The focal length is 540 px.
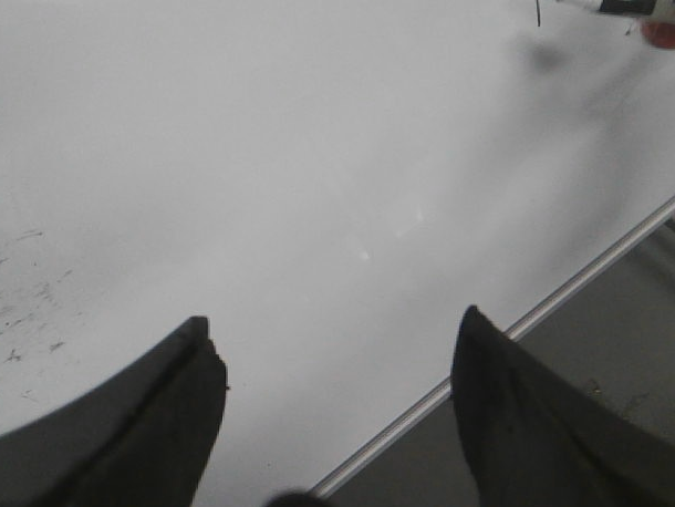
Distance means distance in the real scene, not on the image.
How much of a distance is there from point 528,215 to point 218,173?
0.789ft

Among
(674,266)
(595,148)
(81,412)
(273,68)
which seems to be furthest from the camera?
(674,266)

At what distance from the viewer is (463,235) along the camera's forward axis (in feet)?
1.291

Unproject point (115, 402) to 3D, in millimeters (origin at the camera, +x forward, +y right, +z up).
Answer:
(83, -33, -22)

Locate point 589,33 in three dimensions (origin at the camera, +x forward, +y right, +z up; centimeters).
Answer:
(37.2, 17.4, 15.2)

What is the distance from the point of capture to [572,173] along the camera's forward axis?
0.417 meters

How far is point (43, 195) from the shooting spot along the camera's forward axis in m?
0.266

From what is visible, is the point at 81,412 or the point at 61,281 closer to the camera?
the point at 81,412

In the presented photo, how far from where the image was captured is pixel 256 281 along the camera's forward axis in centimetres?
33.5

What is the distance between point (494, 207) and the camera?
0.396m

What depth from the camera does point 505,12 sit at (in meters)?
0.339

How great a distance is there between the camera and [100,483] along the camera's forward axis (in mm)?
69

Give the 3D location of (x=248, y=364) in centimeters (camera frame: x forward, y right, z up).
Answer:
(35.4, -5.7, -7.1)

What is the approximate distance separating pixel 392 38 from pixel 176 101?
13.1 cm

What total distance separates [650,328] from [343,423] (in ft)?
3.109

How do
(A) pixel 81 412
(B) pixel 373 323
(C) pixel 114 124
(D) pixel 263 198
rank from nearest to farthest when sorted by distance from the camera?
1. (A) pixel 81 412
2. (C) pixel 114 124
3. (D) pixel 263 198
4. (B) pixel 373 323

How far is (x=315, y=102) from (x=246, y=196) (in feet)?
0.222

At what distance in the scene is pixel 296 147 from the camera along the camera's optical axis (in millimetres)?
315

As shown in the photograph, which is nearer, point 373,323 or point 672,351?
point 373,323

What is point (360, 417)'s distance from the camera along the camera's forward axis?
41.5 centimetres

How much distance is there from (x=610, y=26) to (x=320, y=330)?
29.3 cm

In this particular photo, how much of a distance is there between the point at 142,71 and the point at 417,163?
0.579ft

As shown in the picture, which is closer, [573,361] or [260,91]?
[260,91]
